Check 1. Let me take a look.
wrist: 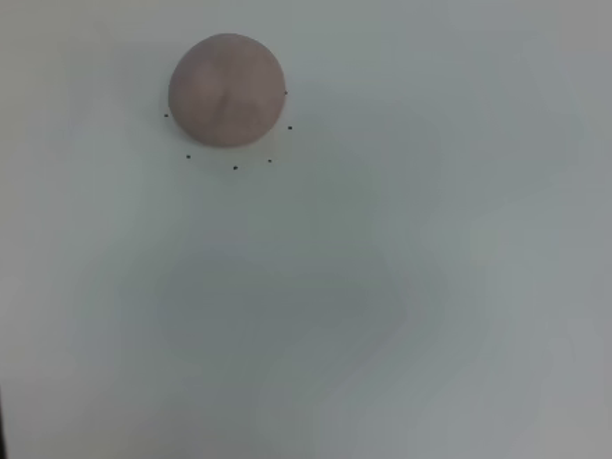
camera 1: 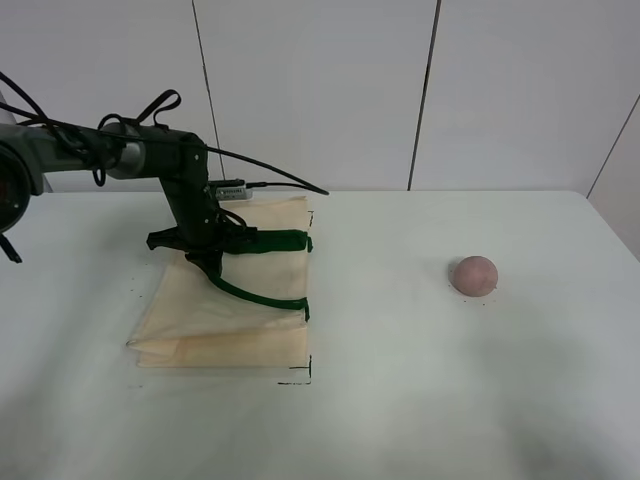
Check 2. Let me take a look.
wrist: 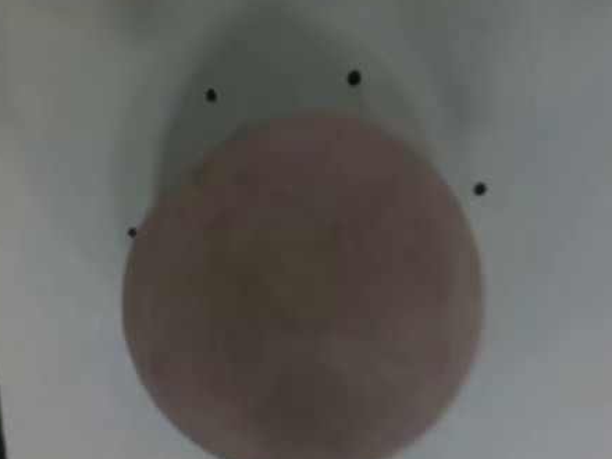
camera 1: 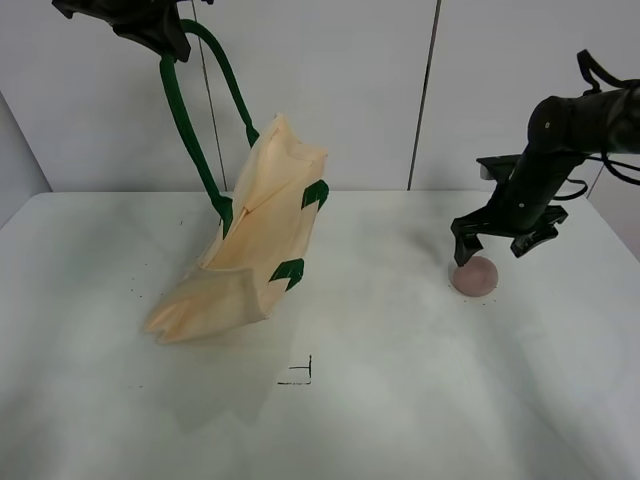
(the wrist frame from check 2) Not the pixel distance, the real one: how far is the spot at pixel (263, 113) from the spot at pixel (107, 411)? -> Around 7.1 centimeters.
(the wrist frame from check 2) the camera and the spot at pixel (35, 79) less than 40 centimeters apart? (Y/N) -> Y.
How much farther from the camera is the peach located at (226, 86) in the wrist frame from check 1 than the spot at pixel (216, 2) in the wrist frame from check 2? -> 29.8 centimeters.
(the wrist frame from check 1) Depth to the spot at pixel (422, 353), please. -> Around 41.0 centimeters.
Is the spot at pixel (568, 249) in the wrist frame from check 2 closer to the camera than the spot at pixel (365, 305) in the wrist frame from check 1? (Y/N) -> Y.
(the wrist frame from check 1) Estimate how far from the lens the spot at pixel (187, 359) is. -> Around 40.3 centimeters.
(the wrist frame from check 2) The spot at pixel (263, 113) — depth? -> Around 17.0 centimeters.
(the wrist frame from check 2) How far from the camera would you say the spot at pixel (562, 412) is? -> Around 18.1 centimeters.
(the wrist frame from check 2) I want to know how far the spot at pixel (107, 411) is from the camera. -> Around 18.1 centimeters.
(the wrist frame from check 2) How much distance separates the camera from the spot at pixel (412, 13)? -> Around 16.4 centimeters.
